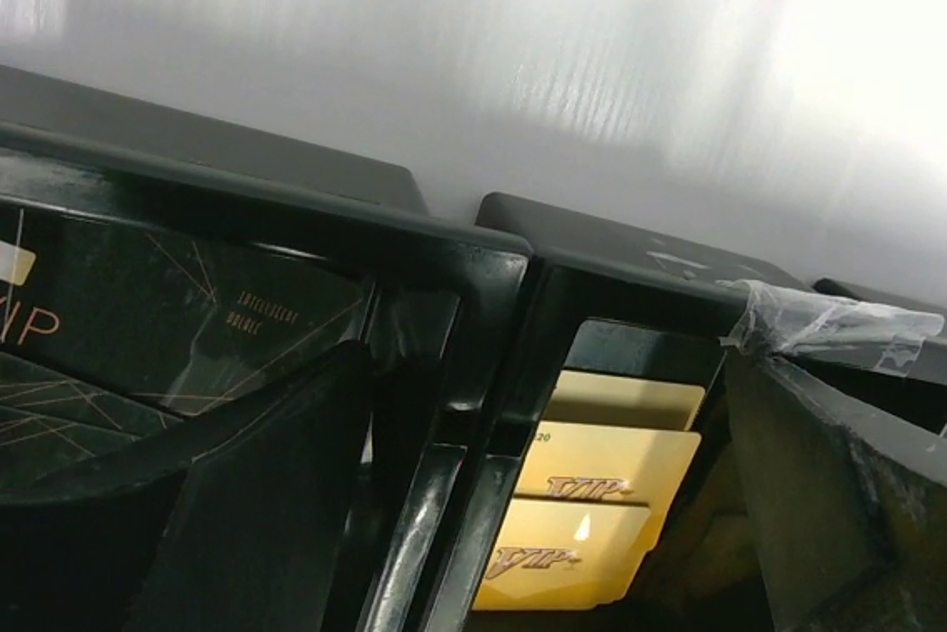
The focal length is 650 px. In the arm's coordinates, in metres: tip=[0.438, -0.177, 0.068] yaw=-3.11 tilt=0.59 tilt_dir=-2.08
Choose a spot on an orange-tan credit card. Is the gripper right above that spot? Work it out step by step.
Orange-tan credit card: at (587, 396)
Where the gripper would land: (494, 280)
Offset right in the image ≈ 0.023 m
Offset up in the image ≈ -0.033 m
Image right, in the arm's axes = (cos(yaw), sin(yaw)) = (cos(-3.11), sin(-3.11)) = (-1.000, -0.032)
Image up, in the arm's axes = (-sin(yaw), cos(yaw)) = (0.032, -1.000)
Move = offset right · image right + offset up · image up = 0.023 · (-1.000, -0.032) + (-0.033) · (0.032, -1.000) = (-0.024, 0.032) m
Target = tip + move = (0.438, -0.177) + (-0.024, 0.032) = (0.414, -0.145) m
Length of the move = √((-0.024)² + 0.032²) = 0.040 m
Lined up (within 0.02 m)? 0.040 ≥ 0.02, so no
